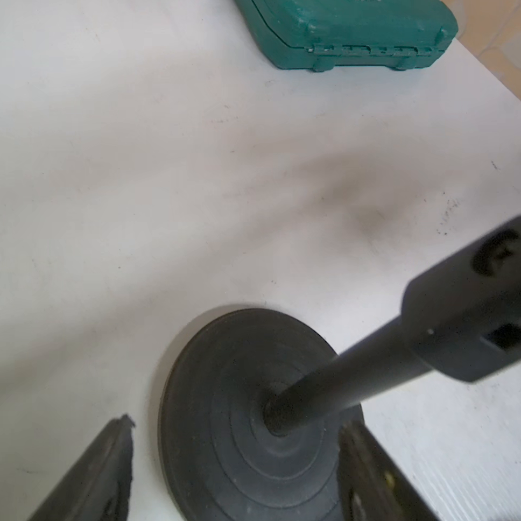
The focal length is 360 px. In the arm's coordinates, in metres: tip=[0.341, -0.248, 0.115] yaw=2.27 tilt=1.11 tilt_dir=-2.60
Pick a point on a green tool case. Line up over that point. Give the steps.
Green tool case: at (333, 0)
Where the gripper would land: (177, 466)
Offset right in the image ≈ 0.105 m
Offset up in the image ≈ 0.356 m
Image right, in the arm's axes = (cos(yaw), sin(yaw)) = (cos(2.27), sin(2.27)) = (-0.644, 0.765)
Image up, in the arm's axes = (-sin(yaw), cos(yaw)) = (-0.765, -0.644)
Move = offset right × image right + offset up × image up = 0.105 × (-0.644, 0.765) + 0.356 × (-0.765, -0.644) = (-0.340, -0.149) m
Target = tip + move = (0.341, -0.248) + (-0.340, -0.149) = (0.001, -0.397) m
Distance to move = √((-0.340)² + (-0.149)²) = 0.371 m
Lined up before the move (within 0.02 m)? 0.371 ≥ 0.02, so no
